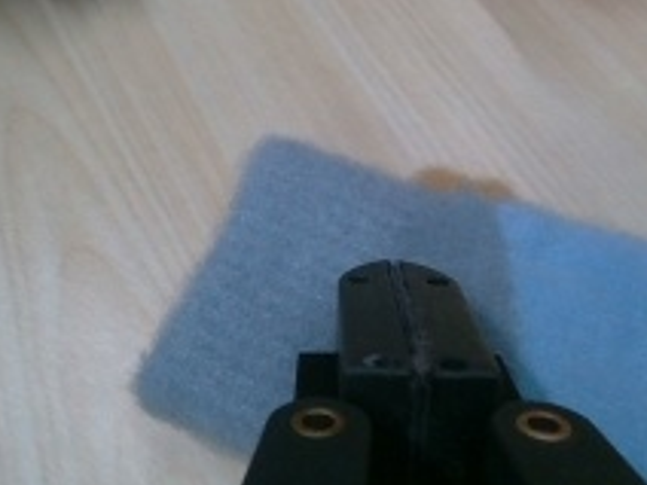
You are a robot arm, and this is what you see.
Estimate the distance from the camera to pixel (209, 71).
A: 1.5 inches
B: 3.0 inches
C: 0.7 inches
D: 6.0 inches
D
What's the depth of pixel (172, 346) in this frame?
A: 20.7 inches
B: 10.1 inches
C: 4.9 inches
C
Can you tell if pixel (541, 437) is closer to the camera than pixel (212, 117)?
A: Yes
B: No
A
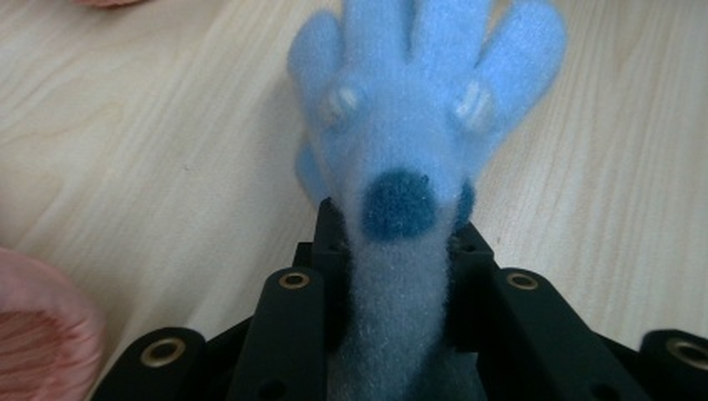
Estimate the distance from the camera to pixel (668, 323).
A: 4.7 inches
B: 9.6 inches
A
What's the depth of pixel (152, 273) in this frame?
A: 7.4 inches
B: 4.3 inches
B
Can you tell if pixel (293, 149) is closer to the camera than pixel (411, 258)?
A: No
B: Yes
A
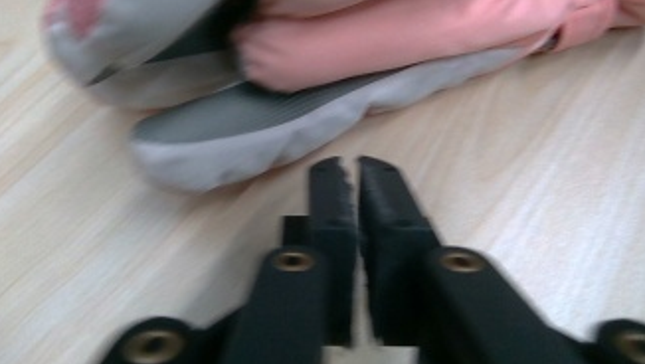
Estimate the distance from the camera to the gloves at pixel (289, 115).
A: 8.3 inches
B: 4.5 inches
B
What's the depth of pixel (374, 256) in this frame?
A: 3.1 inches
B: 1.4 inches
A
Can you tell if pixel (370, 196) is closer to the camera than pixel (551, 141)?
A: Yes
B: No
A
